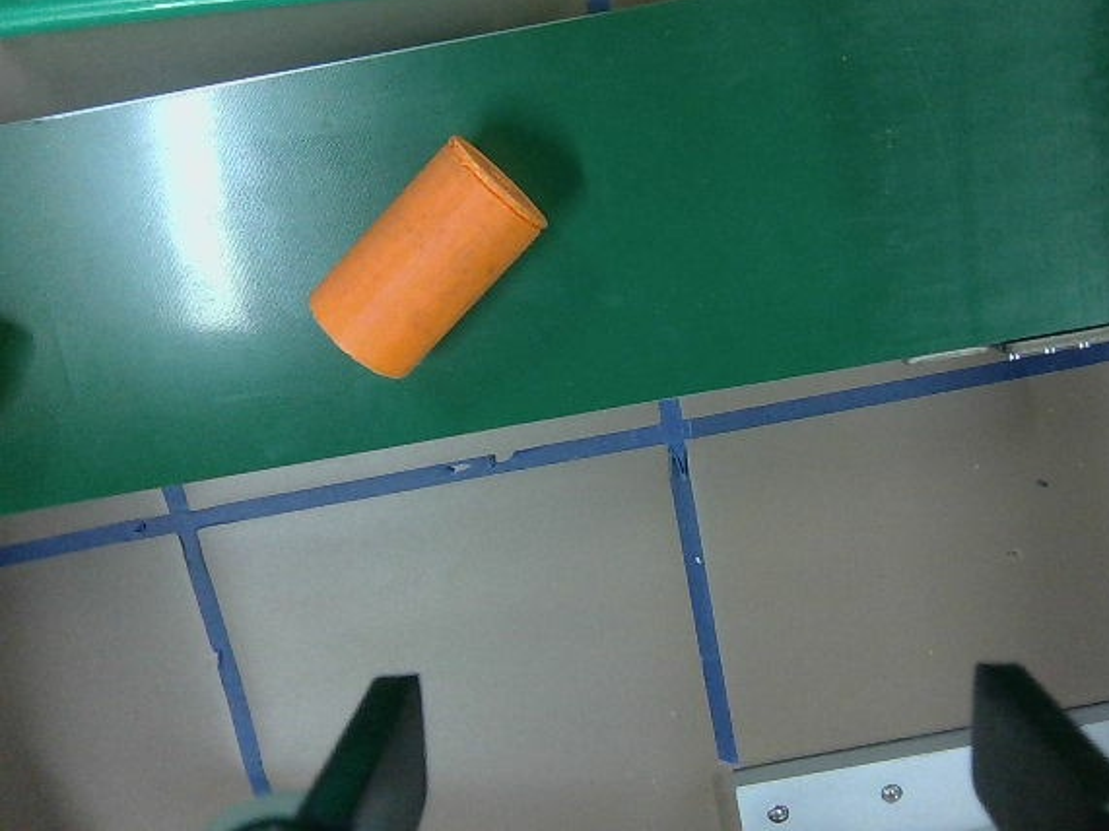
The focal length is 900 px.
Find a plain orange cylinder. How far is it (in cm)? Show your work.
Location: (447, 239)
Opposite edges: (378, 220), (471, 305)
Span in the image = sqrt((471 - 378)^2 + (305 - 220)^2) = 126 px
Physical span: about 4.5 cm
Distance from the camera = focal length * physical span / span in the image = 900 * 4.5 / 126 = 32.1 cm
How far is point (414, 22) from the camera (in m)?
0.394
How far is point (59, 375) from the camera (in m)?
0.355
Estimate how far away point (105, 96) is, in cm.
39.9
